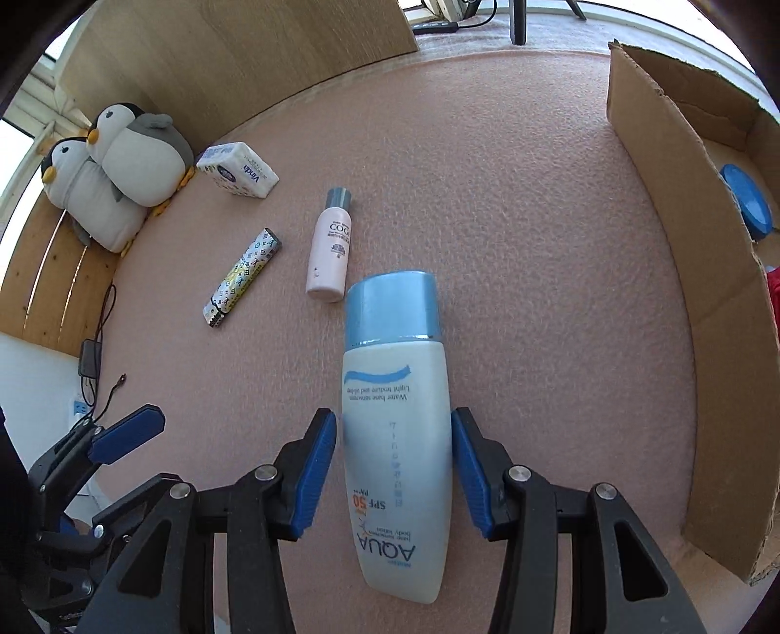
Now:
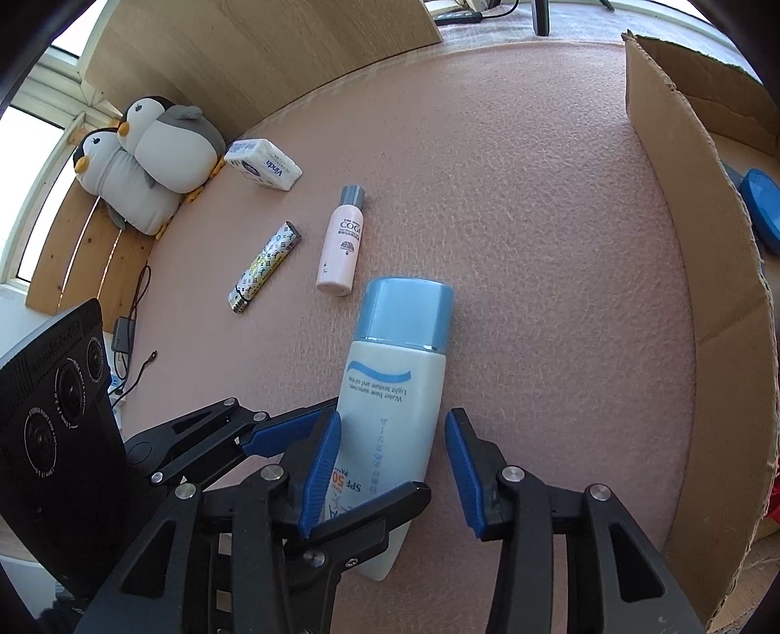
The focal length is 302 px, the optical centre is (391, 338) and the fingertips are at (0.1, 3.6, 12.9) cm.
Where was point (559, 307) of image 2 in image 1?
[562, 300]
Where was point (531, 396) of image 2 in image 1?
[545, 390]
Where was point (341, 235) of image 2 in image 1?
[331, 238]
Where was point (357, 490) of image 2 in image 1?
[382, 508]
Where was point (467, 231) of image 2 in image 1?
[463, 231]
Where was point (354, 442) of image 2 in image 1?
[367, 455]
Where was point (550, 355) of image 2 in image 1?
[559, 348]
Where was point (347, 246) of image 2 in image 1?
[338, 249]
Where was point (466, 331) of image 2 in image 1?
[472, 330]
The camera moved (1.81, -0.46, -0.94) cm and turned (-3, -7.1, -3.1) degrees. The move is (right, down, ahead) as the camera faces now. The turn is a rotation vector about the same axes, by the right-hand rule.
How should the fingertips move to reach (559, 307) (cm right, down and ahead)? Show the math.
Same point in image 1: (562, 300)
Lens distortion: too large to triangulate
Depth by eye ~ 11.5 cm
Right of the camera ~ 7.2 cm
Down from the camera ~ -1.4 cm
From the fingertips = (right, down, depth) - fingertips = (7.2, -1.4, 11.5) - (0.1, 3.6, 12.9) = (7.1, -5.0, -1.4) cm
Between the fingers? no
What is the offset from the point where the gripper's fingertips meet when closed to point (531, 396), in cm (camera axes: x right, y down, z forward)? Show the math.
Same point in image 1: (545, 390)
Lens distortion: large, but it mostly cancels out here
With the camera's turn undone = (545, 390) rotated by (3, 7.1, 3.1) degrees = (591, 387)
Disparity in x = 591 - 531 = 60 px
Pixels from centre = 591 - 391 = 200 px
Depth = (focal length * move right - pixels from centre * move ahead) / disparity = (302 * 1.81 - 200 * (-0.94)) / 60 = (546.62 - (-188)) / 60 = 734.62 / 60 = 12.2 cm
Right of the camera ~ 6.2 cm
Down from the camera ~ 2.6 cm
From the fingertips = (right, down, depth) - fingertips = (6.2, 2.6, 12.2) - (0.1, 3.6, 12.9) = (6.1, -1.0, -0.7) cm
Between the fingers? no
